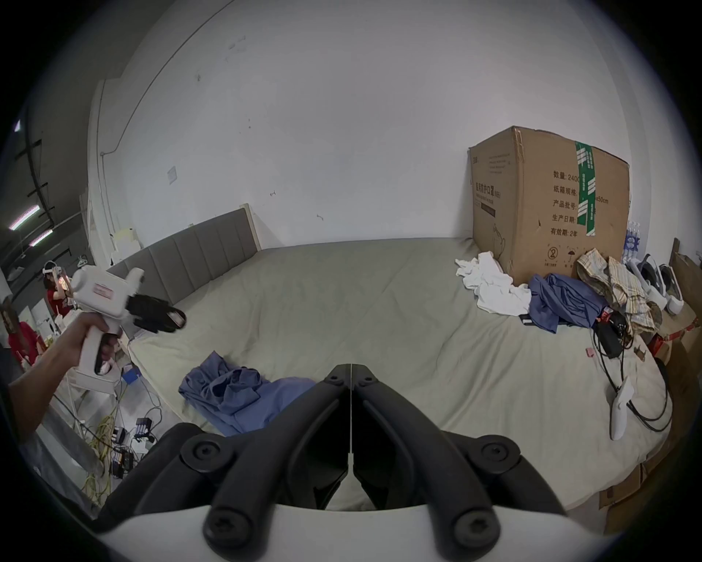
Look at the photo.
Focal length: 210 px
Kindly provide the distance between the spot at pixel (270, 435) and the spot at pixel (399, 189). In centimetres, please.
Roughly 119.5 cm in a straight line.
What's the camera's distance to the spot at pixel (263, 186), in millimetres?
It's about 1302 mm away.
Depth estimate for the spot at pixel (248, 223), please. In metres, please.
The spot at pixel (248, 223) sits about 1.422 m away.
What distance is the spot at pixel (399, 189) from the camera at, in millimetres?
Around 1064 mm.
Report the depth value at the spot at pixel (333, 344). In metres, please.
Close to 0.482 m.
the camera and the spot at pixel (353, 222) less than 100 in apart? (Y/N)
Y.
